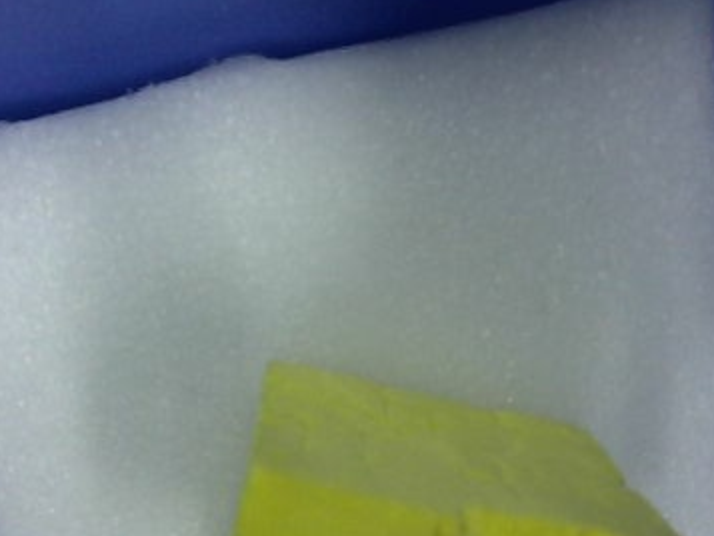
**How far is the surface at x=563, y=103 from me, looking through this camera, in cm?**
16.9 cm

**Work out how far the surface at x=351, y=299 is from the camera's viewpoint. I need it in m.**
0.174 m

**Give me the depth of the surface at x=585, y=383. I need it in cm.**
17.7 cm

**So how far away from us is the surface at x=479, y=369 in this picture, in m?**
0.176 m

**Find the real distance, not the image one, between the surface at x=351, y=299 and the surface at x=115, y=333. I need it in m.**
0.045 m

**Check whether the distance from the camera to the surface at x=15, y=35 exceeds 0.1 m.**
yes

